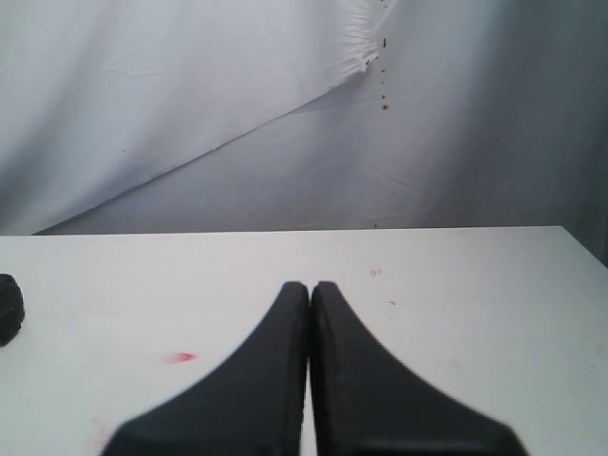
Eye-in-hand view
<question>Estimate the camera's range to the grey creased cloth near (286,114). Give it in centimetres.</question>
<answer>The camera is 94 cm from the grey creased cloth near (286,114).</answer>
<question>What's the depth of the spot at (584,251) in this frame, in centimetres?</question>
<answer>62 cm from the camera.</answer>
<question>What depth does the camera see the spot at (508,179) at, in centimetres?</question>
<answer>Somewhere near 98 cm.</answer>
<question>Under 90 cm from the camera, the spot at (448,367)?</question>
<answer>yes</answer>
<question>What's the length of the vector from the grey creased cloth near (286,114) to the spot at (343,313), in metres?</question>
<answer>Somewhere around 0.87 m.</answer>
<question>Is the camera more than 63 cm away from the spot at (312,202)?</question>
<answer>yes</answer>
